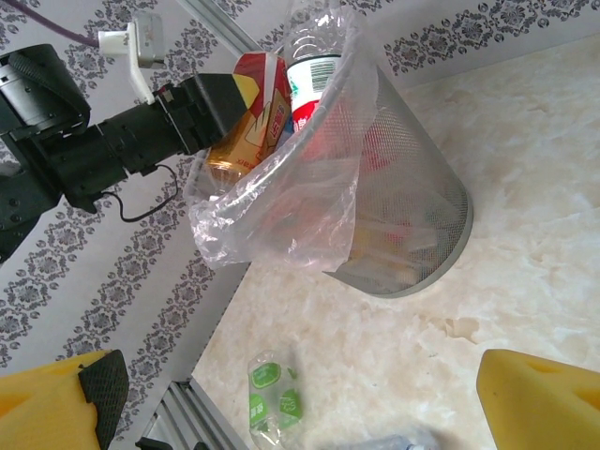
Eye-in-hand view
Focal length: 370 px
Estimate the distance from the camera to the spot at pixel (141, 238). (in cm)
75.9
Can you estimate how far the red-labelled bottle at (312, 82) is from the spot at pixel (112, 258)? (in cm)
59.1
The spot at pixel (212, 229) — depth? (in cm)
33.6
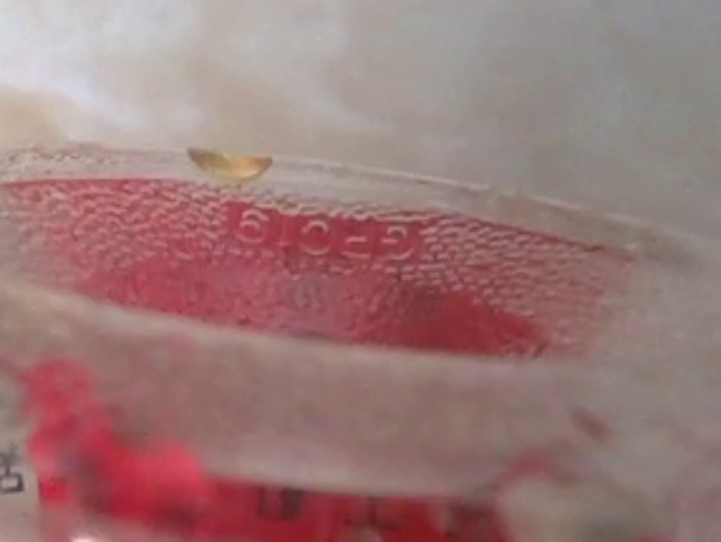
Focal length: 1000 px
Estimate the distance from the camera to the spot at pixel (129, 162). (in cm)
14.9
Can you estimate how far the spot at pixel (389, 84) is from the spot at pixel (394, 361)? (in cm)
3.8
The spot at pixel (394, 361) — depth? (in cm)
14.1
